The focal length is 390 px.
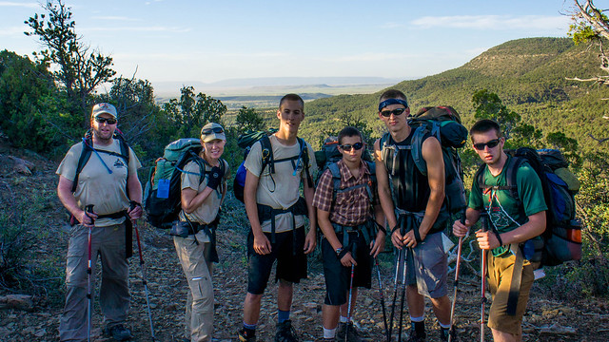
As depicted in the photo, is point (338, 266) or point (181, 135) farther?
point (181, 135)

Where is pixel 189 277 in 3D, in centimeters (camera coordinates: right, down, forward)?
(-102, 95, 352)

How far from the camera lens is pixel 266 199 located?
364cm

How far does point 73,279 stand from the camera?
143 inches

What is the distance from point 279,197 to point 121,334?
2218 mm

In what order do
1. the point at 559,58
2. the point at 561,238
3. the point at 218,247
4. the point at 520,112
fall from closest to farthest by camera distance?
the point at 561,238, the point at 218,247, the point at 520,112, the point at 559,58

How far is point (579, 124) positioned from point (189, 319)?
40.1m

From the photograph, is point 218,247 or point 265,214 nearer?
point 265,214

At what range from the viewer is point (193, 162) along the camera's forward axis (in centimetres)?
362

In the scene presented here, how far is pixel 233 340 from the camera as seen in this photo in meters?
4.25

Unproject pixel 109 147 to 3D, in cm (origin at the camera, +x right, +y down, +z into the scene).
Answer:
(-194, -23, 393)

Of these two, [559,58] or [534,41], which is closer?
[559,58]

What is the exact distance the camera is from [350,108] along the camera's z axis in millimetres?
63031

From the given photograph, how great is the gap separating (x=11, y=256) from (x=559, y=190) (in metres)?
6.08

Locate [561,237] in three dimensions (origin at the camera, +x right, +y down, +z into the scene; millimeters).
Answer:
(1910, 498, 2928)

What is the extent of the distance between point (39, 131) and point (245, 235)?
5.81 meters

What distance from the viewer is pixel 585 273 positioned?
5.14 metres

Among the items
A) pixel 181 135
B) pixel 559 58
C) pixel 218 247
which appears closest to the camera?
pixel 218 247

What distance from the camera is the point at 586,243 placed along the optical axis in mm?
9250

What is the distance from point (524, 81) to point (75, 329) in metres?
59.6

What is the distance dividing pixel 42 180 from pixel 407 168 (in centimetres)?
958

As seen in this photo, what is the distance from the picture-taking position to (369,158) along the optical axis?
4043 millimetres

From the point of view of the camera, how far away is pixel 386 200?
3600 millimetres
